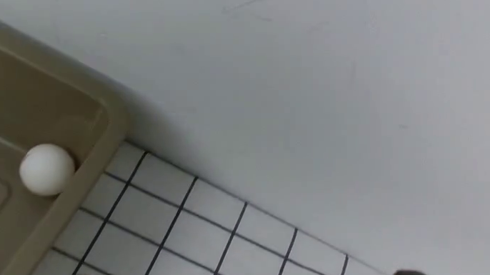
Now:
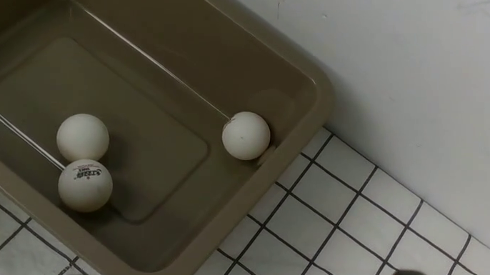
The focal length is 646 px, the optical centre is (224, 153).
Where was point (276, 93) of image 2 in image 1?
[70, 119]
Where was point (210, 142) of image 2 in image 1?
[10, 183]
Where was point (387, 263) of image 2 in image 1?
[218, 274]
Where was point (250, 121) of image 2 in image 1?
[48, 153]
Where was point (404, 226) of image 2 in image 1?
[231, 232]
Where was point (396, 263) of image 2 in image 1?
[226, 273]
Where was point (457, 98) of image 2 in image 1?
[249, 97]
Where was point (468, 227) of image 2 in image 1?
[293, 221]
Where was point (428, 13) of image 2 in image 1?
[200, 16]
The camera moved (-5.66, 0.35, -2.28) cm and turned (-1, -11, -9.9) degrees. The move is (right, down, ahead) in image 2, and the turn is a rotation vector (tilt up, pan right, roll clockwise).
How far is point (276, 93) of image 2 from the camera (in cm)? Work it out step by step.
Same point in image 1: (70, 119)
Lens distortion: small
Without the rotation = (70, 119) rotated by (1, 11, 9.9) degrees = (205, 94)
Shift in x = 205 - 276 = -71 px
Pixels from centre = 205 - 224 = -19 px
Depth = (focal length * move right - pixels from centre * move ahead) / shift = (646 * (-5.66) - (-19) * (-2.28)) / (-71) = (-3656.36 - 43.32) / (-71) = -3699.68 / (-71) = 52.1 cm
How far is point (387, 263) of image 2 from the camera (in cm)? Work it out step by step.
Same point in image 1: (218, 274)
Lens distortion: small
Without the rotation = (218, 274) rotated by (1, 11, 9.9) degrees = (322, 272)
Shift in x = 322 - 387 = -65 px
Pixels from centre = 322 - 224 = 98 px
Depth = (focal length * move right - pixels from centre * move ahead) / shift = (646 * (-5.66) - 98 * (-2.28)) / (-65) = (-3656.36 - (-223.44)) / (-65) = -3432.92 / (-65) = 52.8 cm
